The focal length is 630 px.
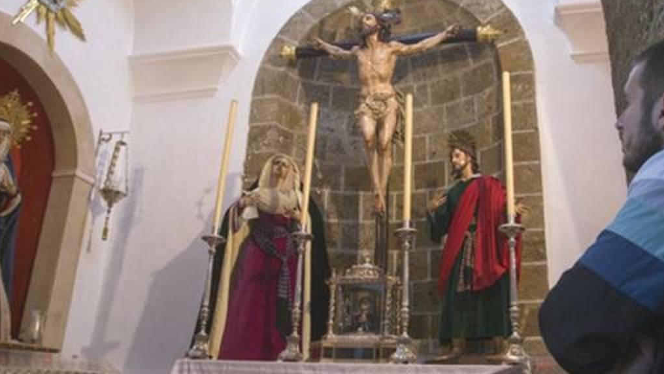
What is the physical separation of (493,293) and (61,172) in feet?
9.74

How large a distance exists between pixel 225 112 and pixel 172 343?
176 cm

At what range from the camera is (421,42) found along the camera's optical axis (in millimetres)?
4429

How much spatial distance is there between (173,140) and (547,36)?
285 cm

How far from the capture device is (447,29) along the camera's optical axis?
4361 millimetres

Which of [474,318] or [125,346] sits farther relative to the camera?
[125,346]

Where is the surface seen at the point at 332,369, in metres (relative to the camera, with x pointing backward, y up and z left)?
(-2.56, -0.75, 0.00)

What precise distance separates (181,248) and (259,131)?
103cm

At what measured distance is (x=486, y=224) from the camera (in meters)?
3.49

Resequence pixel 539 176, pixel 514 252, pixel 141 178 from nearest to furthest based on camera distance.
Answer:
pixel 514 252 < pixel 539 176 < pixel 141 178

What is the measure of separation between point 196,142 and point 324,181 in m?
1.02

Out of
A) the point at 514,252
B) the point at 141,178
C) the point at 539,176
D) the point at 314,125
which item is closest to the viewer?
the point at 514,252

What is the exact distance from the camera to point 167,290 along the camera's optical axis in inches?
176

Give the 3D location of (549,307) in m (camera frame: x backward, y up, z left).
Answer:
(-0.71, -0.14, -0.25)

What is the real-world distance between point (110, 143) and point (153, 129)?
1.15 feet

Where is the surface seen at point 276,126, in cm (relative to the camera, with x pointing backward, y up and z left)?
(-468, 45, 42)

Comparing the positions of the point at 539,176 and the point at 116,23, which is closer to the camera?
the point at 539,176

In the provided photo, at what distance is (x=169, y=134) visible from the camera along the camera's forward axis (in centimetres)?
488

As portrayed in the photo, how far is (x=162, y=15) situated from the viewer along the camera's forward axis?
5.14 m

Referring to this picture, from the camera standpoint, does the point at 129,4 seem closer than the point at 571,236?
No

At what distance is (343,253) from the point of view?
15.2ft

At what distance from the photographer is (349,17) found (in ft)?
16.9

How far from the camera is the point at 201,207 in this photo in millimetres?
4576
